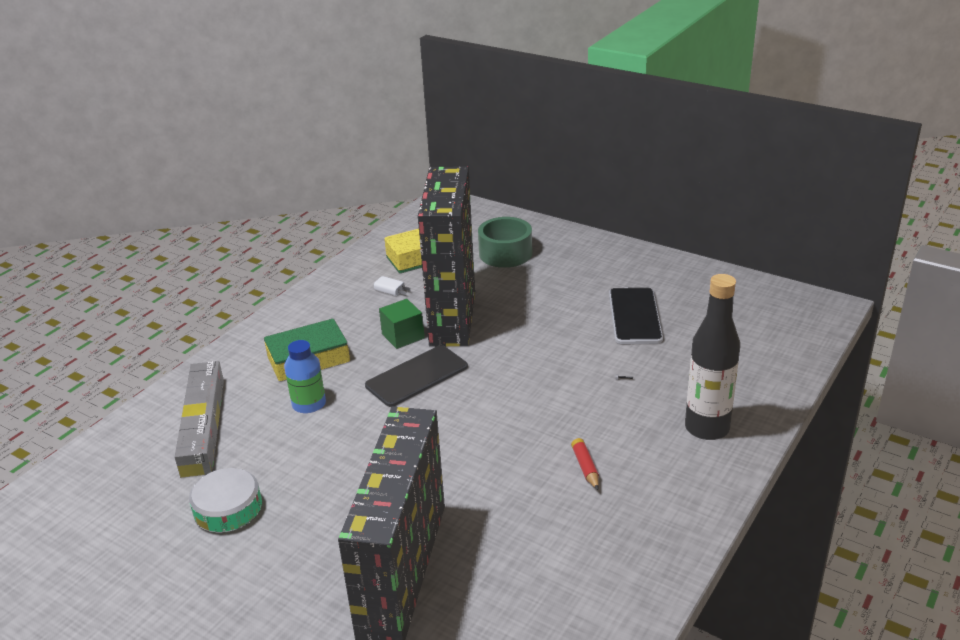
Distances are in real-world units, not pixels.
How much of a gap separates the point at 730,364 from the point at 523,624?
42.1 centimetres

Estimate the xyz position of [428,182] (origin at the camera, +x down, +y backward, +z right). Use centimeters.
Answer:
(-20.4, -150.3, -7.6)

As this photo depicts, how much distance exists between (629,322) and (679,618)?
22.00 inches

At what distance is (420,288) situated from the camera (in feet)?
5.531

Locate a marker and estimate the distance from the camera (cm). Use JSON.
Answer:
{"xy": [585, 461], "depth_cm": 129.5}

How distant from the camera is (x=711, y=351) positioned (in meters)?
1.269

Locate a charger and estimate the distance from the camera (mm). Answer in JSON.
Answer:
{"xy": [390, 286], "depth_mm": 1665}

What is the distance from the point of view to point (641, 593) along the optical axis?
3.734 ft

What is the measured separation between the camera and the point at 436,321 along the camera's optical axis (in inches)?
59.83

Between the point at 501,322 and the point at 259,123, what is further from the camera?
the point at 259,123

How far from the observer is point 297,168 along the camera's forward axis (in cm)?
380.5

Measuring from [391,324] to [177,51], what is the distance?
2.355 metres

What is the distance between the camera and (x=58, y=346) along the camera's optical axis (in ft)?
10.575

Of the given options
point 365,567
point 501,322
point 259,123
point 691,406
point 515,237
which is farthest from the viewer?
point 259,123

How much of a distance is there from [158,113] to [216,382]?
95.98 inches

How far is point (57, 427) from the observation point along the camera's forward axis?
113.70 inches

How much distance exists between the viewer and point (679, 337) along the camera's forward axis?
1.540 metres

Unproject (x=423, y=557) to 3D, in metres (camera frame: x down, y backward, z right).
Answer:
(0.271, -1.159, -0.065)

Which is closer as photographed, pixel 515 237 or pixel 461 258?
pixel 461 258
